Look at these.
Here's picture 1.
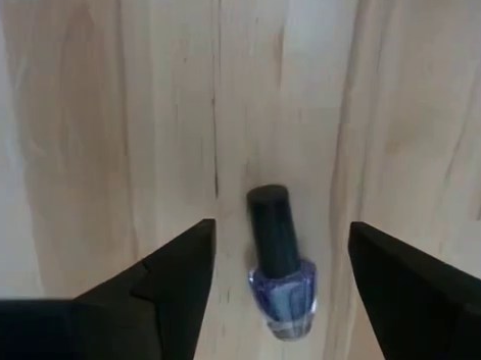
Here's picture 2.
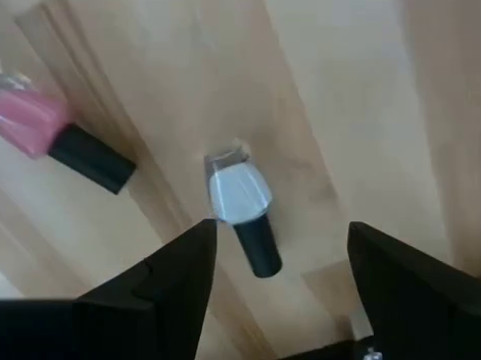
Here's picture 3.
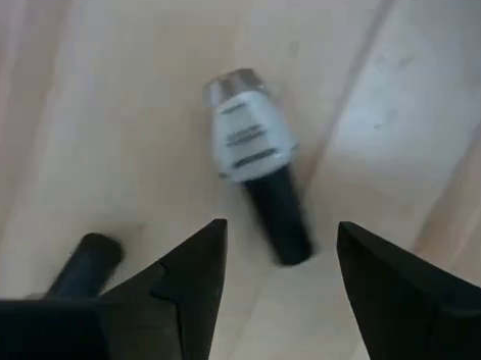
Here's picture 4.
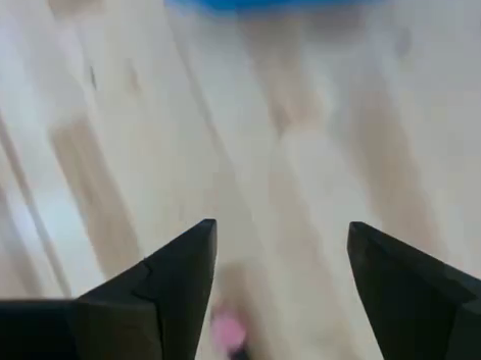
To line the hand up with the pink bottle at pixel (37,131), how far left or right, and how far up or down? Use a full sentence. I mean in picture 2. Depth aside, aligning with the pink bottle at pixel (37,131) needs a move of 3.6 in to the left and 1.1 in up.
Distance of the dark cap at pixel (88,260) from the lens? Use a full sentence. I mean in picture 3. In camera coordinates, the dark cap at pixel (88,260) has a depth of 4.4 in.
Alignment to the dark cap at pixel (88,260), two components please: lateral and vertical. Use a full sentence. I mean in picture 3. Aiming the tool tip at the dark cap at pixel (88,260) without moving forward requires 2.6 in to the left and 0.4 in down.
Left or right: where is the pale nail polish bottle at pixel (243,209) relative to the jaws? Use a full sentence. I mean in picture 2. The side of the gripper that the pale nail polish bottle at pixel (243,209) is on is the left.
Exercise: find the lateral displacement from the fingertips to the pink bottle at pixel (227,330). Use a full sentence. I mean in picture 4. I need to move sideways to line up with the pink bottle at pixel (227,330), and the move is 1.2 in to the left.
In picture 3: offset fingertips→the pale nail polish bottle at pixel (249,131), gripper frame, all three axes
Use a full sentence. Reaching the pale nail polish bottle at pixel (249,131) means the fingers travel 0.4 in to the left, 1.3 in up and 0.0 in forward.
